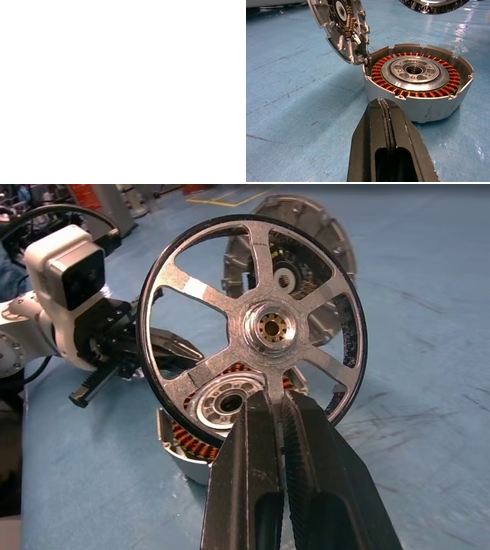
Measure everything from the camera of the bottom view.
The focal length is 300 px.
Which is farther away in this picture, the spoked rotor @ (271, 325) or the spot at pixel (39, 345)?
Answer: the spot at pixel (39, 345)
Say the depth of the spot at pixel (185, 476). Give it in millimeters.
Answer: 190 mm
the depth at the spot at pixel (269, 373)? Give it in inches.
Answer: 4.0 in
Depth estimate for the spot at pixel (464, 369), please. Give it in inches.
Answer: 7.7 in
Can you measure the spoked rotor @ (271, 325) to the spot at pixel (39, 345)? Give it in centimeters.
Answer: 27.1 cm
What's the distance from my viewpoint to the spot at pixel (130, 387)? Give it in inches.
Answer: 10.8 in
